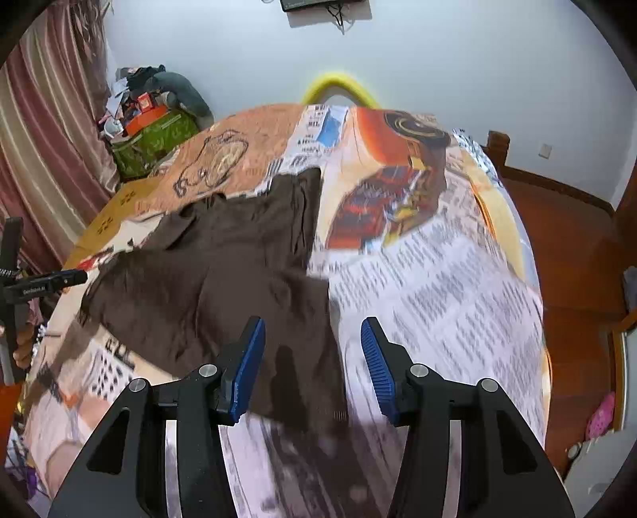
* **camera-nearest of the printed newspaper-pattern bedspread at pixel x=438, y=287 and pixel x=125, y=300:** printed newspaper-pattern bedspread at pixel x=438, y=287
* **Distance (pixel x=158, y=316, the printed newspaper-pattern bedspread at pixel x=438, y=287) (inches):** 10
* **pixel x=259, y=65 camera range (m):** 1.01
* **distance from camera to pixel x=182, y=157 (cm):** 60
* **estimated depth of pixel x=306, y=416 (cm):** 14
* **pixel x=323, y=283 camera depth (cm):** 18
